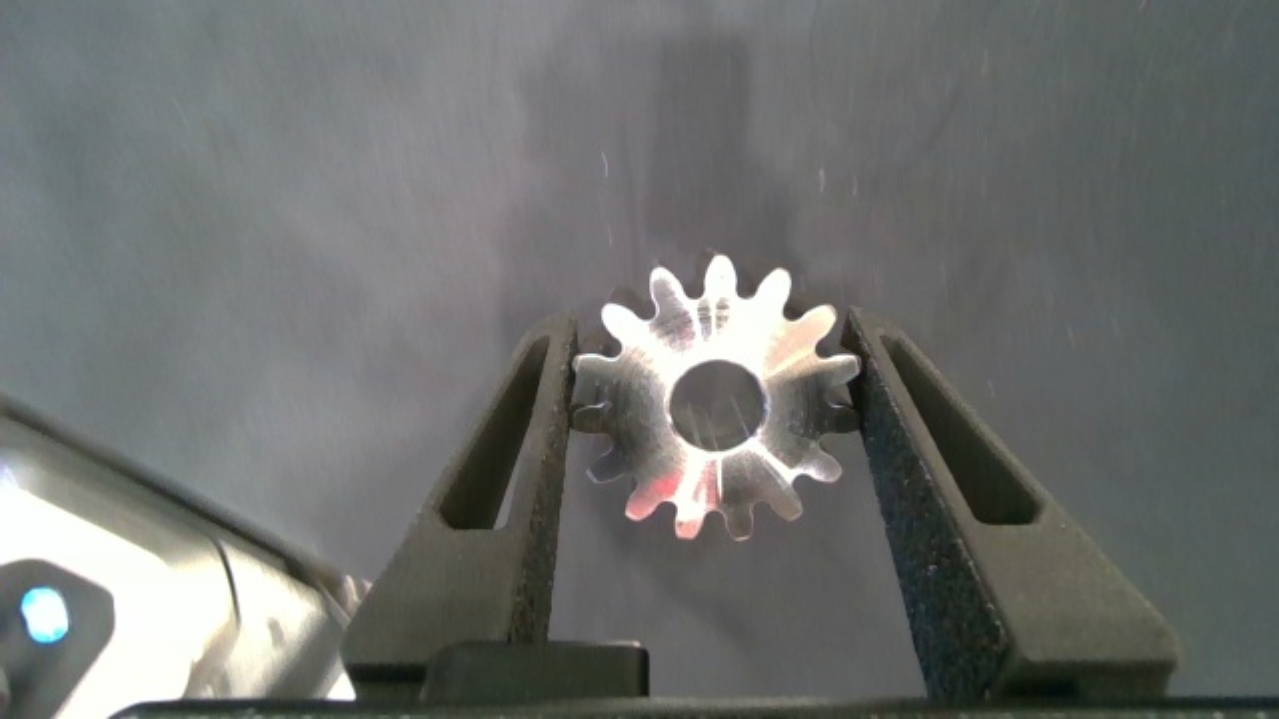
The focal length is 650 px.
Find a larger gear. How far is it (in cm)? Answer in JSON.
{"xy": [716, 328], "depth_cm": 10.6}
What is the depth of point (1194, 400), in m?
0.206
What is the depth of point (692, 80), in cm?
17.2
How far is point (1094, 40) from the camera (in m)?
0.166
